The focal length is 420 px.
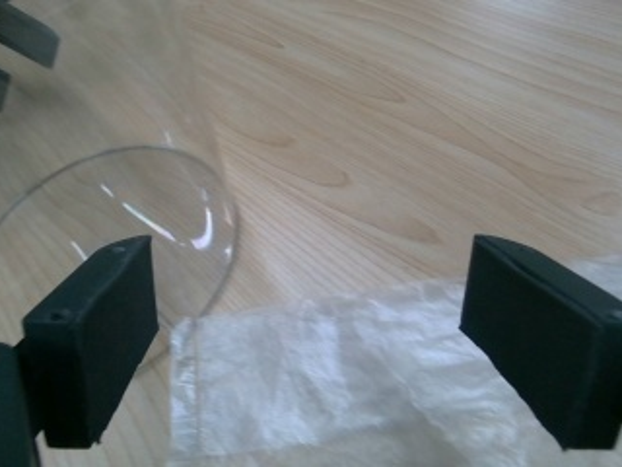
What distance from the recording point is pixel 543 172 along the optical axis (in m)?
0.196

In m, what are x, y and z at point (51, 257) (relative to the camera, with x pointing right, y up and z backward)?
(-0.129, -0.012, -0.198)

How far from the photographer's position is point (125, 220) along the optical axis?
20.7cm

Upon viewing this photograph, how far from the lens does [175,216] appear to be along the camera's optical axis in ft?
0.669

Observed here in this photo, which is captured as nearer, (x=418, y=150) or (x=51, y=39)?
(x=418, y=150)

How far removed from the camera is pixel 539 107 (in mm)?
219

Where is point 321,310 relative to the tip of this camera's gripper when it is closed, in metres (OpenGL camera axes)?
(0.005, -0.024, -0.055)

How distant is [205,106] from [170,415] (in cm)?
17.8

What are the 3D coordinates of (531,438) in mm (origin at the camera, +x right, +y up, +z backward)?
(68, -63, -136)

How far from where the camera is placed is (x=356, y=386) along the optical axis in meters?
0.150

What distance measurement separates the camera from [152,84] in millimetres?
274

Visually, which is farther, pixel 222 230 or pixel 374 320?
pixel 222 230

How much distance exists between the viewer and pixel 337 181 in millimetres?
206

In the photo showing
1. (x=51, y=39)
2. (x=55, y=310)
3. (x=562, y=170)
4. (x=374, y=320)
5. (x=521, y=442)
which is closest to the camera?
(x=55, y=310)

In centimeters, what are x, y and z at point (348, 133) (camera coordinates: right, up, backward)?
(1.9, 5.3, -22.5)

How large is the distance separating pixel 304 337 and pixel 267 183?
8.3cm

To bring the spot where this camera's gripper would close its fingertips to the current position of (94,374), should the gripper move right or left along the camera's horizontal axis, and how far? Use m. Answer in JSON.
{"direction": "left", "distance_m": 0.036}

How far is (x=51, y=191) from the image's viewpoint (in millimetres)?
226

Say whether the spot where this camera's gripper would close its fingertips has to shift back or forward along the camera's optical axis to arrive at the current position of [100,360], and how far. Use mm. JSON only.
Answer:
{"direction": "back", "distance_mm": 42}

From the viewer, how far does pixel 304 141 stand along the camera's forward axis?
0.739ft

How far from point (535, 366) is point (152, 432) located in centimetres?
12.8

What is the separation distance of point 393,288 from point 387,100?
0.116m

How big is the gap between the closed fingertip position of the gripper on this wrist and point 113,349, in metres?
0.054

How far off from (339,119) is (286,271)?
97mm

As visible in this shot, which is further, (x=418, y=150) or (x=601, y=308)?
(x=418, y=150)

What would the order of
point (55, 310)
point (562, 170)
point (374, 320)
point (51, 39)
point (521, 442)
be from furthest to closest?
point (51, 39)
point (562, 170)
point (374, 320)
point (521, 442)
point (55, 310)

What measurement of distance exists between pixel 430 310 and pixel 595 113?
0.442ft
